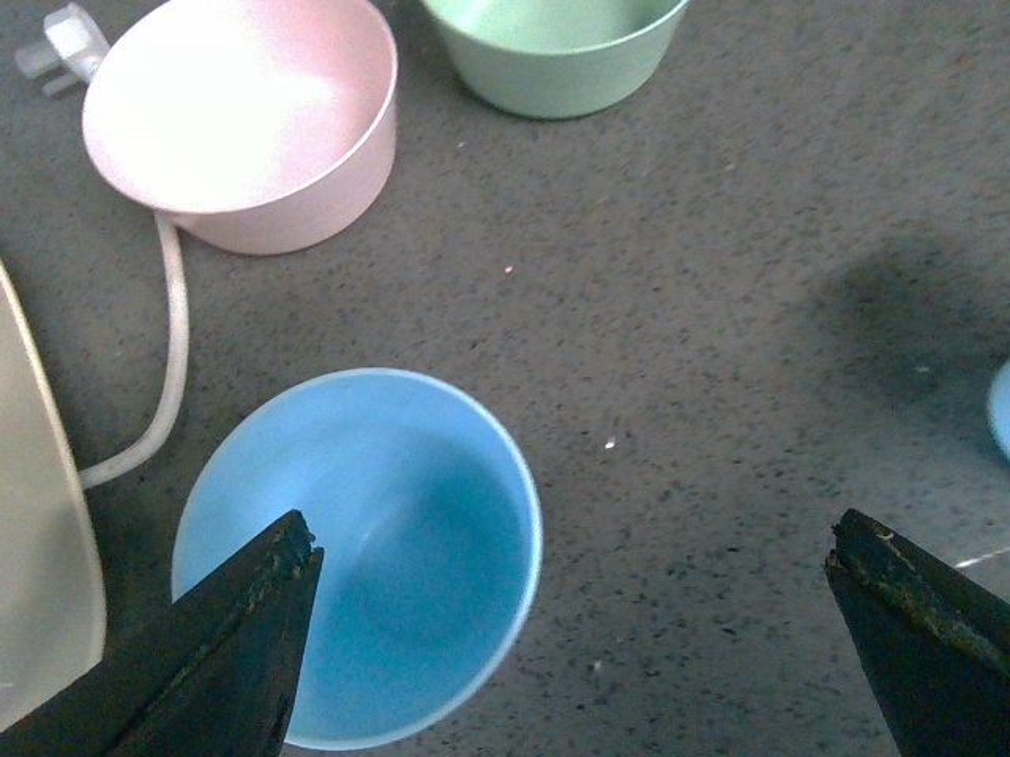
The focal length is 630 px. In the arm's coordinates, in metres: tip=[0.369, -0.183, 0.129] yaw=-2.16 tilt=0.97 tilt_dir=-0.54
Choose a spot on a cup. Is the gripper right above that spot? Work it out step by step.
Cup: at (407, 481)
Where the gripper would land: (551, 604)
Gap right in the picture ≈ -0.046 m
Gap up in the picture ≈ 0.035 m
Picture right, in the arm's axes = (cos(yaw), sin(yaw)) = (cos(-2.16), sin(-2.16)) = (-0.556, -0.831)
Picture up, in the arm's axes = (-sin(yaw), cos(yaw)) = (0.831, -0.556)
Move = gap right × picture right + gap up × picture up = -0.046 × (-0.556, -0.831) + 0.035 × (0.831, -0.556) = (0.055, 0.019) m
Target = tip + move = (0.369, -0.183) + (0.055, 0.019) = (0.424, -0.164) m
Distance to move = √(0.055² + 0.019²) = 0.058 m
Lined up (within 0.02 m)? 0.058 ≥ 0.02, so no
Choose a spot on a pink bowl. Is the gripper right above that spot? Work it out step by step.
Pink bowl: at (240, 117)
Where the gripper would land: (551, 604)
Gap right in the picture ≈ -0.138 m
Gap up in the picture ≈ 0.208 m
Picture right, in the arm's axes = (cos(yaw), sin(yaw)) = (cos(-2.16), sin(-2.16)) = (-0.556, -0.831)
Picture up, in the arm's axes = (-sin(yaw), cos(yaw)) = (0.831, -0.556)
Move = gap right × picture right + gap up × picture up = -0.138 × (-0.556, -0.831) + 0.208 × (0.831, -0.556) = (0.250, -0.001) m
Target = tip + move = (0.369, -0.183) + (0.250, -0.001) = (0.619, -0.184) m
Distance to move = √(0.250² + (-0.001)²) = 0.250 m
Lined up (within 0.02 m)? 0.250 ≥ 0.02, so no
